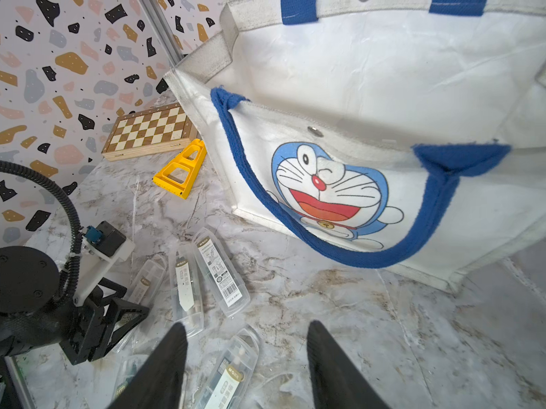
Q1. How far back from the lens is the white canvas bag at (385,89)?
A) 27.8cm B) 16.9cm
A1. A

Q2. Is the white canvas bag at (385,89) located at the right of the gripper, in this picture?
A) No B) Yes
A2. B

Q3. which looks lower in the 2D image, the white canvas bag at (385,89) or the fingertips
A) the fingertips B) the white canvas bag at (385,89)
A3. A

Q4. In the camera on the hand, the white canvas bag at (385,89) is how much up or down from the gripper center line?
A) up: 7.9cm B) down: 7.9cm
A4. A

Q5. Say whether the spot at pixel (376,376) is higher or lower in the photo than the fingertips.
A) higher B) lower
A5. B

